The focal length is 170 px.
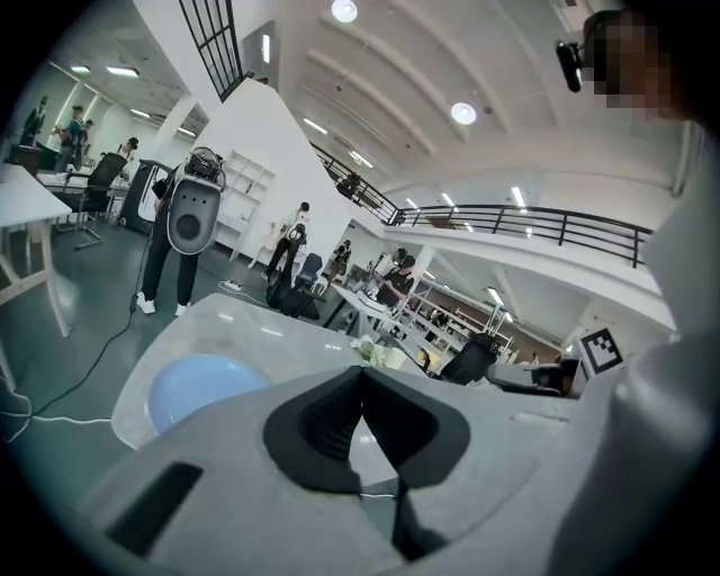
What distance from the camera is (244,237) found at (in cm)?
296.0

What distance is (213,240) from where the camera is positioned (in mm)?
2743

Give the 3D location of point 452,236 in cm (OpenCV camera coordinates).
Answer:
(204.6, -102.3, 340.9)

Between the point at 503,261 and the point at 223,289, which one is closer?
the point at 223,289

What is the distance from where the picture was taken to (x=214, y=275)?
1.977 m

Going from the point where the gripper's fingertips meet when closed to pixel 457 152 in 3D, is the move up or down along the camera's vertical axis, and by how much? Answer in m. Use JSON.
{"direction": "up", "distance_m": 4.487}

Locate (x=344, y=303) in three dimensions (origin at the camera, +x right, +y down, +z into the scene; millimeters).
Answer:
(-178, 235, 1957)

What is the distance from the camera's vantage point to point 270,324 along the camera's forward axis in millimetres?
619

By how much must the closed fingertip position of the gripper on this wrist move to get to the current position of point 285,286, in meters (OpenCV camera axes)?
(-0.712, -0.022, 1.411)

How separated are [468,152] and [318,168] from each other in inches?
185.99

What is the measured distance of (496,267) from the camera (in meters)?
3.092

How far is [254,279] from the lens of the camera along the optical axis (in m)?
2.666

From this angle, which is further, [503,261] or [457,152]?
[457,152]

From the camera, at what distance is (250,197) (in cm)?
281.3

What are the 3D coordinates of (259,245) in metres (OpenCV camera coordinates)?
(-2.080, -0.771, 3.169)

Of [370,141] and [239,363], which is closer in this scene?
[239,363]

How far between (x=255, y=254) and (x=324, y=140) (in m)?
6.545

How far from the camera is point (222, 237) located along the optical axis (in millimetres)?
2893

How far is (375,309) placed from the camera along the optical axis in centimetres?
190.6

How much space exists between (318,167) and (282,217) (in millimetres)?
1371

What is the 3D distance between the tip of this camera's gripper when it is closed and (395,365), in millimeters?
769

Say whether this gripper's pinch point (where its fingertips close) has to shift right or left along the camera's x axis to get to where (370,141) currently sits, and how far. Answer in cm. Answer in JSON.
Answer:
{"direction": "right", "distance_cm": 43.5}

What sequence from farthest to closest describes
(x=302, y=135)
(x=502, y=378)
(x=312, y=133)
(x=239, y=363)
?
(x=312, y=133)
(x=302, y=135)
(x=239, y=363)
(x=502, y=378)

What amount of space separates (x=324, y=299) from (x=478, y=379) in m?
1.654

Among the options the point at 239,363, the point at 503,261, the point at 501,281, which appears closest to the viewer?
the point at 239,363

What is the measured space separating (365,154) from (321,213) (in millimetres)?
5502

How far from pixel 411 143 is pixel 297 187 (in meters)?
4.983
